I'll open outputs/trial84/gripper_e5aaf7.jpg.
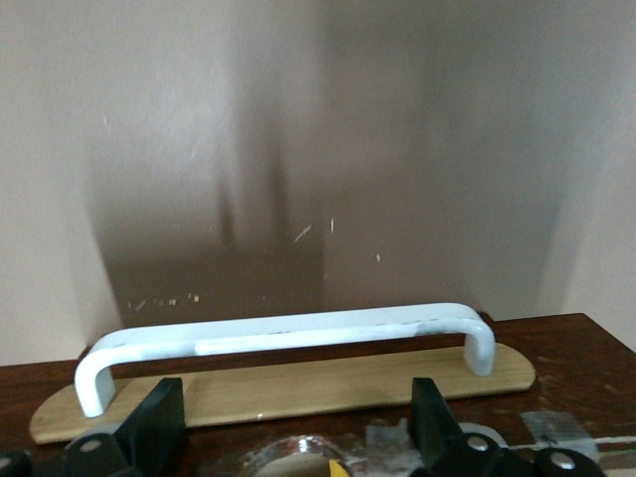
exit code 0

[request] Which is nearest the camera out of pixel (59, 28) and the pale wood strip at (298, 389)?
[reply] The pale wood strip at (298, 389), I think.
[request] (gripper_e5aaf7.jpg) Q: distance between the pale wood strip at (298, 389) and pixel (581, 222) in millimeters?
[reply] Best guess: 274 millimeters.
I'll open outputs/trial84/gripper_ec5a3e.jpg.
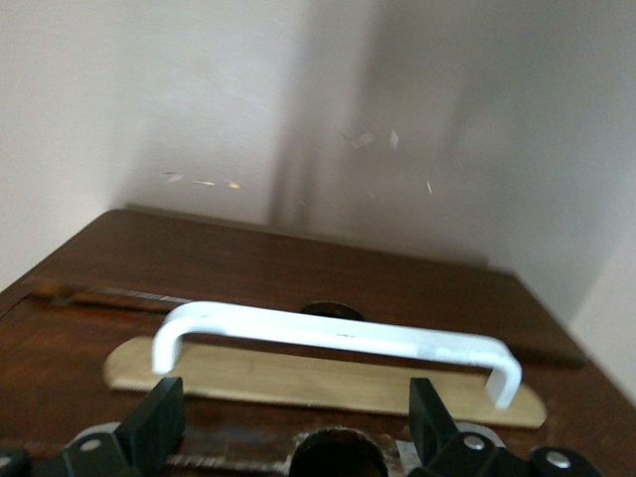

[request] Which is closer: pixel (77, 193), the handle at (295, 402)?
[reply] The handle at (295, 402) is in front.
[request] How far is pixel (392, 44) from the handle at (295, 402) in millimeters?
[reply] They're about 227 millimeters apart.
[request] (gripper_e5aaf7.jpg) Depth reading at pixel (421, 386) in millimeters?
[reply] 138 millimeters from the camera.
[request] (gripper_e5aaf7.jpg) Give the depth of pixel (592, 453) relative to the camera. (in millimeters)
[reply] Approximately 162 millimeters.
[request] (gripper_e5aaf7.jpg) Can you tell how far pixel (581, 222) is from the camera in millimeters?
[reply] Close to 315 millimeters.
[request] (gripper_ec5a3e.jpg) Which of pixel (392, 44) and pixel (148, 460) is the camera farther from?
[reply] pixel (392, 44)
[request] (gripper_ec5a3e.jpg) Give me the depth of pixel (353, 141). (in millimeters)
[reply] Around 281 millimeters.
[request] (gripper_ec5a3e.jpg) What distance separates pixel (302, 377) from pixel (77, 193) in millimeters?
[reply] It comes to 231 millimeters.
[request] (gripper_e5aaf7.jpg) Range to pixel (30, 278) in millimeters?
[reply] Pixel (30, 278) sits about 286 millimeters away.
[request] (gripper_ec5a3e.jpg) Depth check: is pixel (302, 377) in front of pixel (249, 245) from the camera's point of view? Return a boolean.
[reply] true
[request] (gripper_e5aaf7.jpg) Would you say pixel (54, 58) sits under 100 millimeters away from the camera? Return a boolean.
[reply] false
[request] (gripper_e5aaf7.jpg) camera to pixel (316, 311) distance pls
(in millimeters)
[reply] The depth is 324 millimeters.
